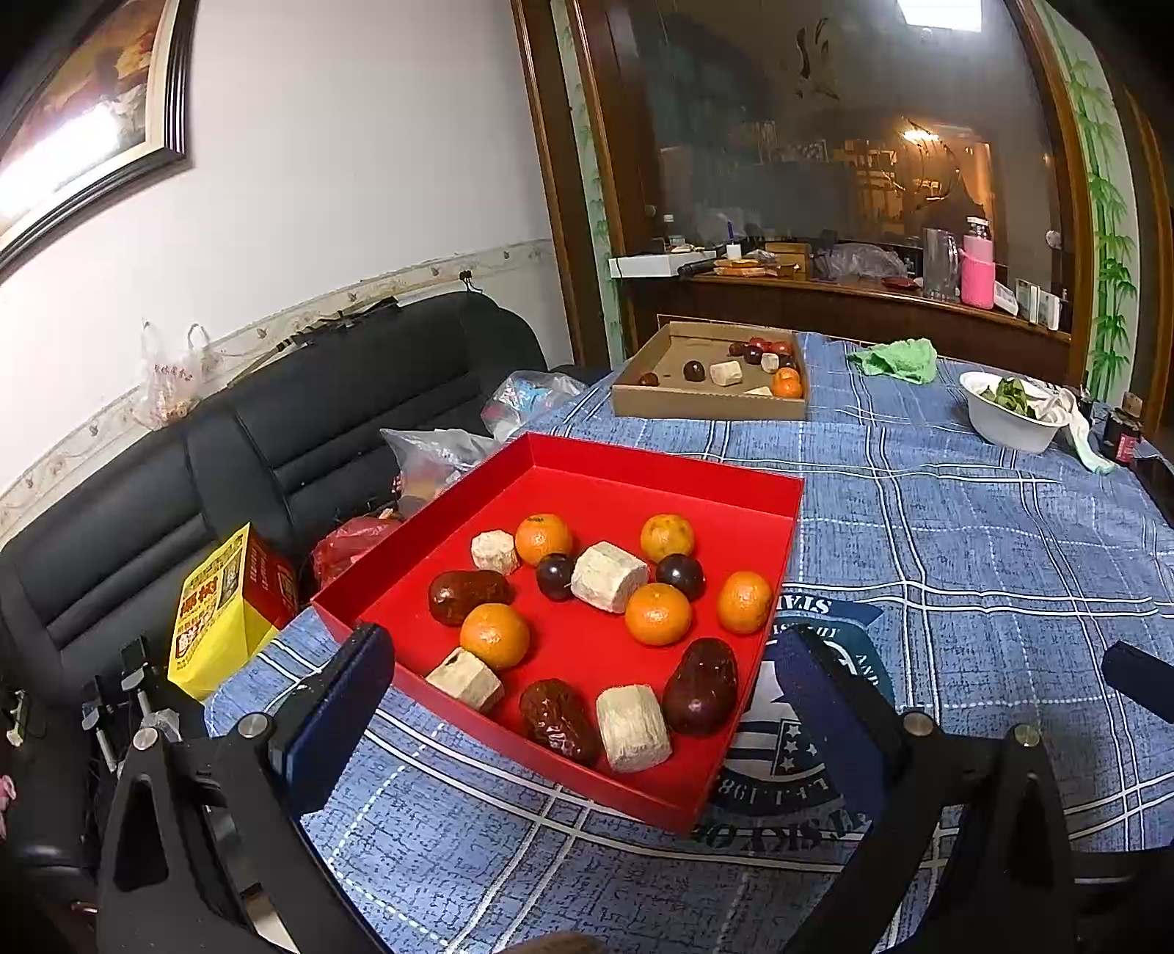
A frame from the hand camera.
Please tell me the depth of the cardboard tray near (679, 343) as seen from the camera. Use mm. No need to be exact. -> I'd estimate 686 millimeters.
Looking at the picture, what's the actual width of the orange near (658, 614)? Use mm. No need to be exact. -> 34 millimeters wide.
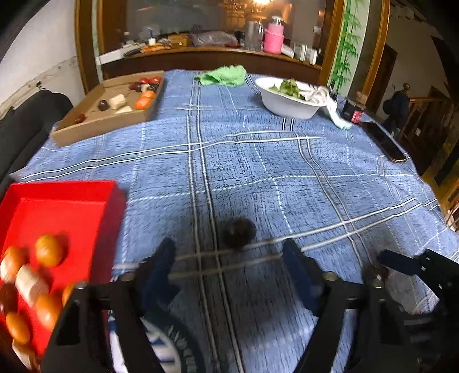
Please tell me the depth of the dark round fruit near (239, 231) as seen from the camera. Use mm. No need to be exact. -> I'd estimate 134 millimeters.
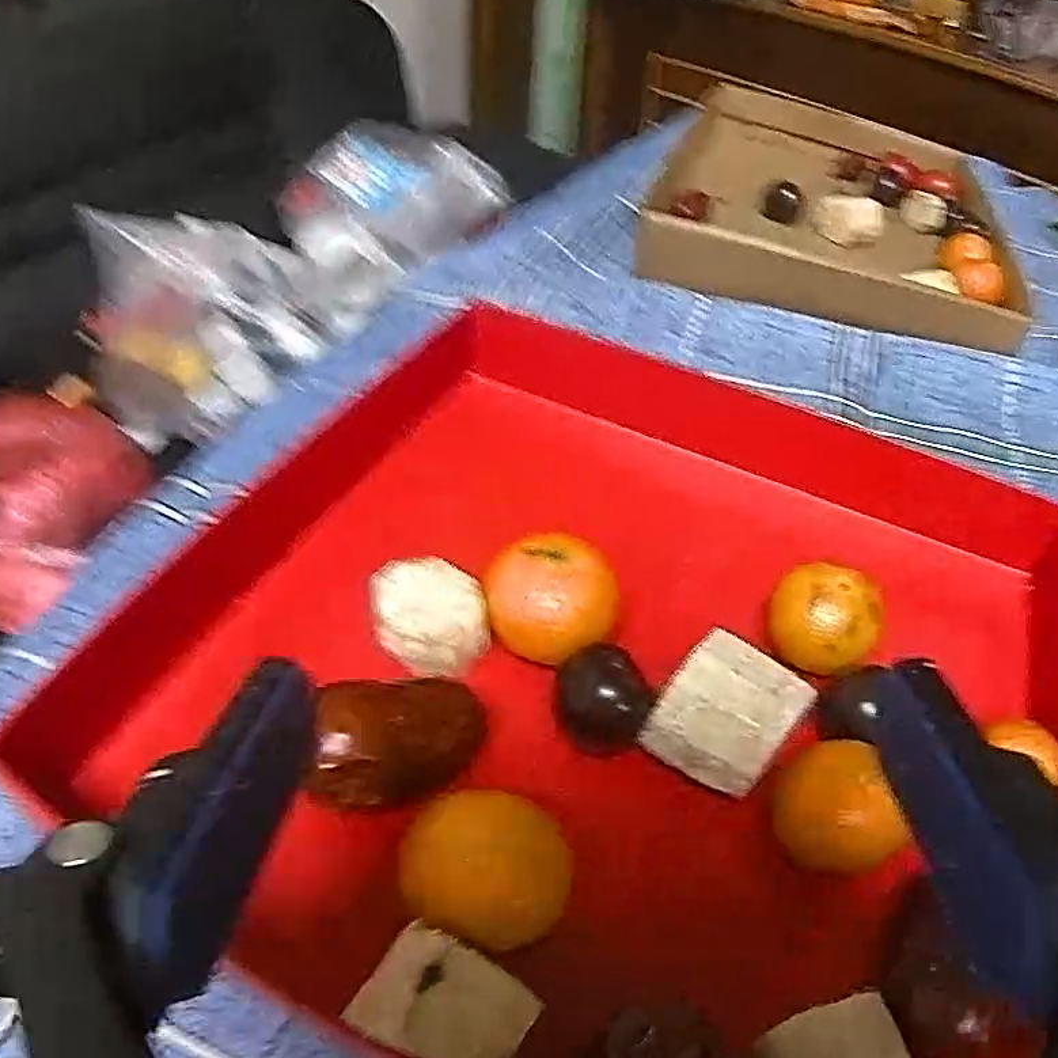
Please tell me the depth of the cardboard tray near (753, 141) as seen from the camera. Use mm. No need to be exact. -> I'd estimate 633 millimeters.
